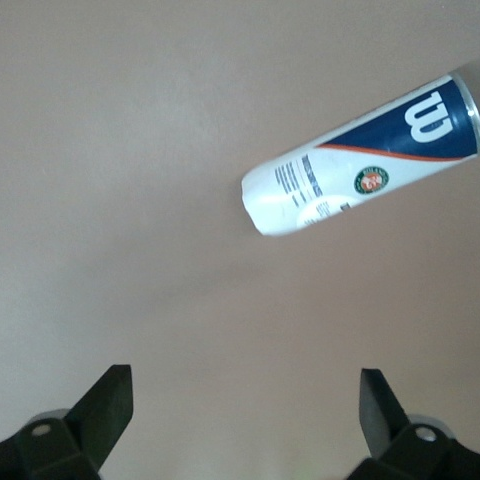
Left/right offset of the can at (429, 130) with respect to the end effector?
1) left: 0.137 m 2) right: 0.137 m
2
What's the vertical misalignment between the gripper heading and the can at (429, 130), seen in the wrist cam?
1) down: 0.140 m 2) up: 0.140 m
2
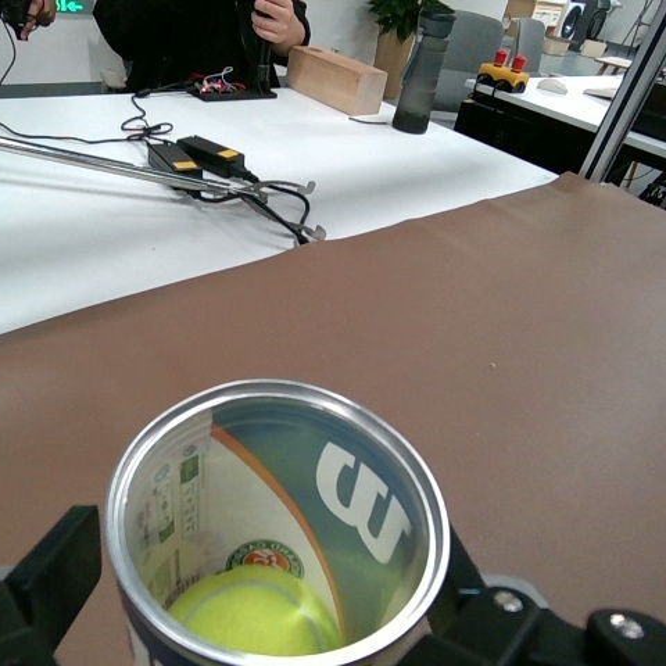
Left/right offset of the can at (275, 472) with respect to the end effector?
right: 0.005 m
What's the vertical misalignment between the gripper heading and the tennis ball at (255, 609), seen in the wrist cam?
1) down: 0.023 m 2) up: 0.023 m
1
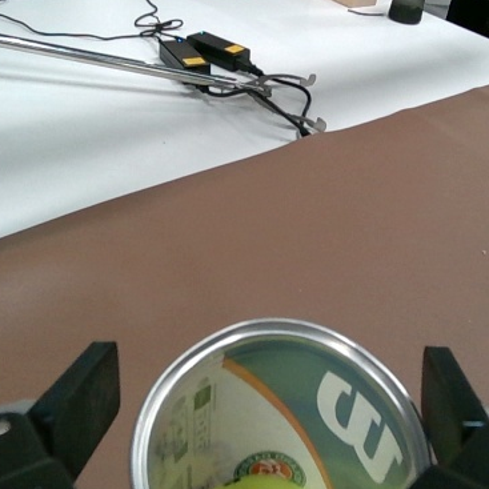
What's the vertical misalignment between the gripper heading and the can at (277, 396), seen in the wrist cam?
down: 0.009 m
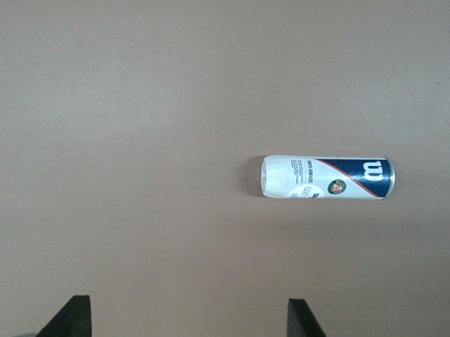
What's the vertical misalignment between the gripper heading and the can at (289, 176), seen in the wrist cam?
1) up: 0.052 m 2) down: 0.052 m
1
